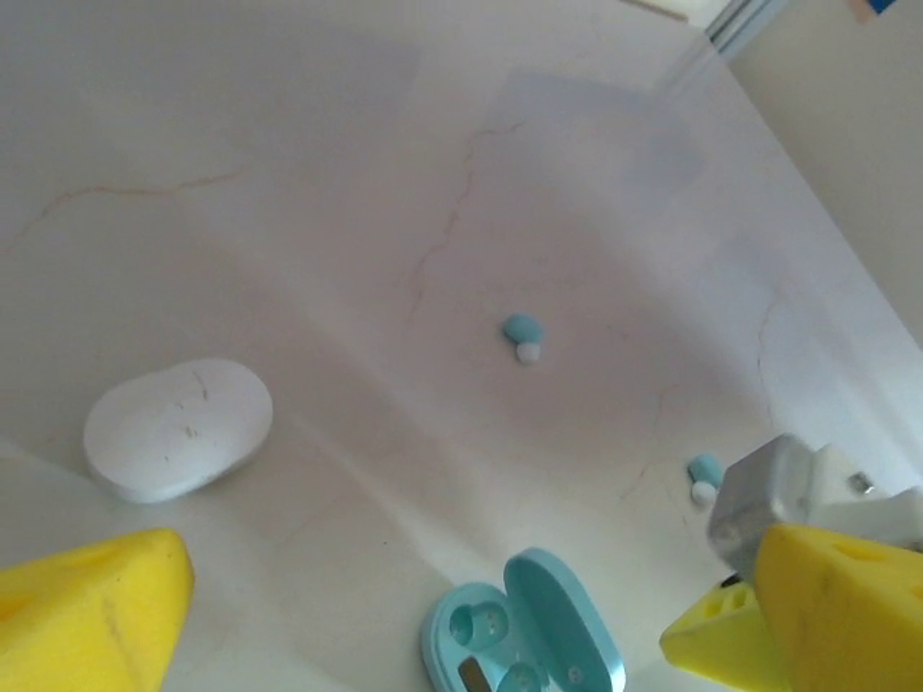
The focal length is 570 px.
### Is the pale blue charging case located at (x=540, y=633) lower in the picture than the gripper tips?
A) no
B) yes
B) yes

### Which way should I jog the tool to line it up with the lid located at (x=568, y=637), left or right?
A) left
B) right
B) right

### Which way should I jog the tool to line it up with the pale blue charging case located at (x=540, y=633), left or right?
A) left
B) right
B) right

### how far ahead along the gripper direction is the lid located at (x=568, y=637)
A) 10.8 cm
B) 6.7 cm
B) 6.7 cm

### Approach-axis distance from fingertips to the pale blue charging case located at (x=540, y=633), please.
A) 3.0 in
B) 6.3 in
A) 3.0 in

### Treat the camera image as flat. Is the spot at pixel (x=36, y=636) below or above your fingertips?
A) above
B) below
B) below

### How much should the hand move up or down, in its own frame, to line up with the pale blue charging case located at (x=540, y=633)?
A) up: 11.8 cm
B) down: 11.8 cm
B) down: 11.8 cm

